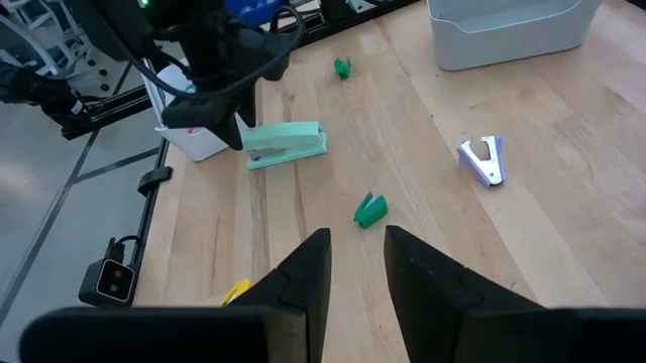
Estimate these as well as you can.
Which object is more distant from the gripper's fingertips, the mint-green stapler or the pale grey bin @ x=490, y=31?
The pale grey bin
With the purple staple remover as the goal, is the required motion of the mint-green stapler to the left or to the right in the image?
Right
On screen, relative to the purple staple remover, is the pale grey bin @ x=490, y=31 up or down?
Up
